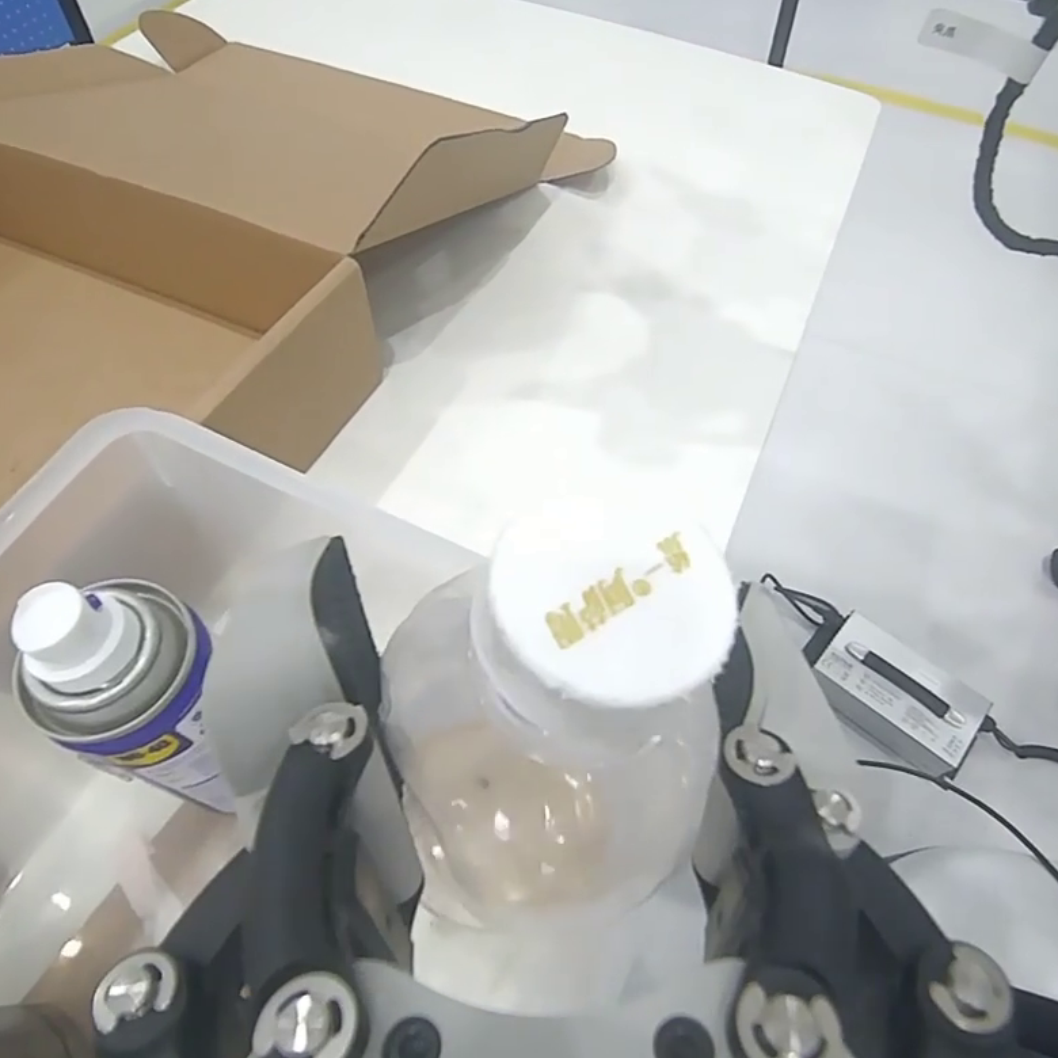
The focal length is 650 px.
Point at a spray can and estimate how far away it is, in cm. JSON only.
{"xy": [110, 668], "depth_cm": 13.8}
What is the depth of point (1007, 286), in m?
1.552
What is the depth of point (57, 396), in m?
0.315
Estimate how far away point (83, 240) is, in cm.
34.1
